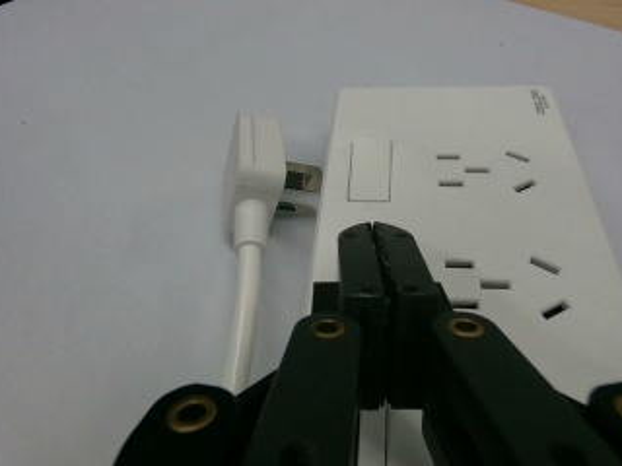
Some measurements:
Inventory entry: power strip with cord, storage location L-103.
**For this image, is the camera closer to pixel x=325, y=418 or not, when compared with pixel x=422, y=294? Return a boolean.**
true

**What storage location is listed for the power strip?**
The power strip is listed at storage location L-103.

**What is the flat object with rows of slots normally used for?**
Powering several electrical devices

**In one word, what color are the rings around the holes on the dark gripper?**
Gold

**How far off is the white power strip located at x=496, y=224 from whoever took this picture?**
0.124 m

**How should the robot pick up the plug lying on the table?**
Grip it by its plastic body rather than pulling on the cord or bending the metal prongs.

